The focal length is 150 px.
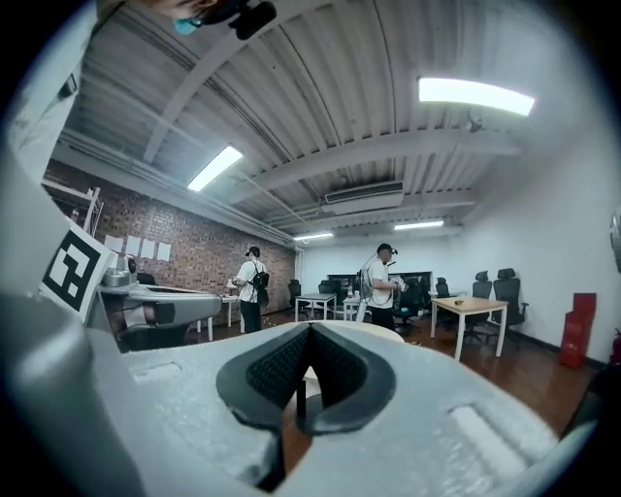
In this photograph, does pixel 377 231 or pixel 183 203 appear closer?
pixel 183 203

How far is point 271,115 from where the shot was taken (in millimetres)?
1349

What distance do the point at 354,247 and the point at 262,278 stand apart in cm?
376.0

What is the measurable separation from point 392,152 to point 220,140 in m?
2.310

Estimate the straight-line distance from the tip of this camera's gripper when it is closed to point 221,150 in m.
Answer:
1.733

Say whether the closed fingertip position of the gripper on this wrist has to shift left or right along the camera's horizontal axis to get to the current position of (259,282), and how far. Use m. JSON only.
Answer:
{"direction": "left", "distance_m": 0.792}

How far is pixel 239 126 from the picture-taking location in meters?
1.423

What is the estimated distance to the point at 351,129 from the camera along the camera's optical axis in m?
1.526

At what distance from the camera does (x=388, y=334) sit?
3.255 ft

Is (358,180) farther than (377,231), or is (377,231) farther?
(377,231)

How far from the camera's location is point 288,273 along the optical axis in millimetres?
5371

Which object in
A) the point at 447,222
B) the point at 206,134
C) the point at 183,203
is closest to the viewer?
the point at 206,134

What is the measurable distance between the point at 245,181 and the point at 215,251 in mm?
1654

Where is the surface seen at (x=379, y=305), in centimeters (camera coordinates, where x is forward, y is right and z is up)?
(179.7, 89.8, -74.9)

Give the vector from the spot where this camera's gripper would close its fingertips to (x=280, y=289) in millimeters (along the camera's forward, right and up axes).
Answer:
(4793, -1096, -1340)

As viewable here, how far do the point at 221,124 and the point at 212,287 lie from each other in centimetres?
296.0

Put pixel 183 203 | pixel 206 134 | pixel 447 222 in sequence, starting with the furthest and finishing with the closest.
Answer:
pixel 447 222 > pixel 183 203 > pixel 206 134

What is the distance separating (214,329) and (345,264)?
14.211 feet

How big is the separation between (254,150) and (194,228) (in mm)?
1927

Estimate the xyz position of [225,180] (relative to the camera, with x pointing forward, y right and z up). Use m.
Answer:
(2.426, -1.681, 1.339)

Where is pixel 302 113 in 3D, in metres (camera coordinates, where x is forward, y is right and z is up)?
(1.319, -0.122, 1.566)

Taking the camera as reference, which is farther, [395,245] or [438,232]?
[395,245]

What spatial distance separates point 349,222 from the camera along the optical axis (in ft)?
15.271

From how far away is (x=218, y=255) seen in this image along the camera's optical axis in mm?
2945

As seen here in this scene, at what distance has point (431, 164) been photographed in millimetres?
1873

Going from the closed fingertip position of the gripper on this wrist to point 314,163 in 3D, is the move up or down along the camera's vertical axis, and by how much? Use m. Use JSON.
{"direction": "up", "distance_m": 1.290}

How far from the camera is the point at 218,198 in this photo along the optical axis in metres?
2.865
